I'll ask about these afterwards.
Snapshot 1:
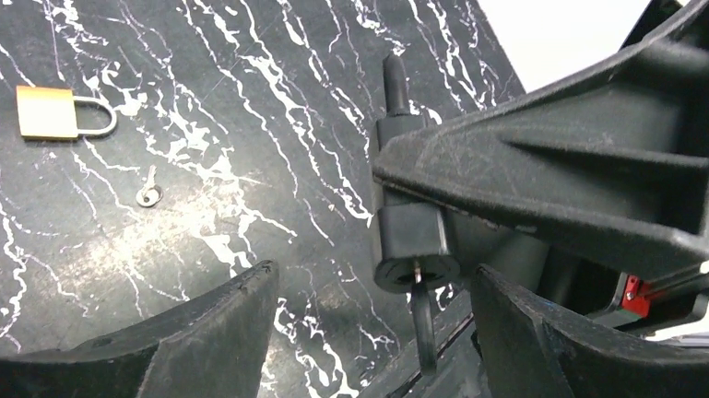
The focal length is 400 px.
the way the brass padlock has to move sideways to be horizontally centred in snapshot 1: right.
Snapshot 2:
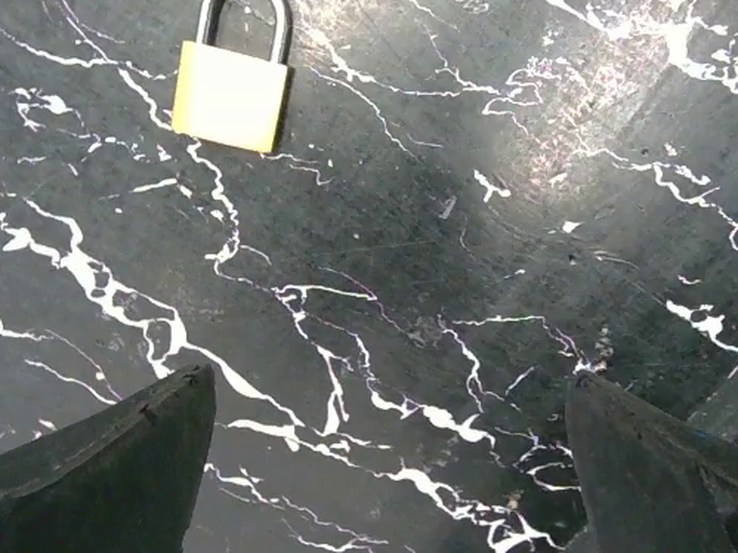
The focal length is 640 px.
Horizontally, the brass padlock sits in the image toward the left.
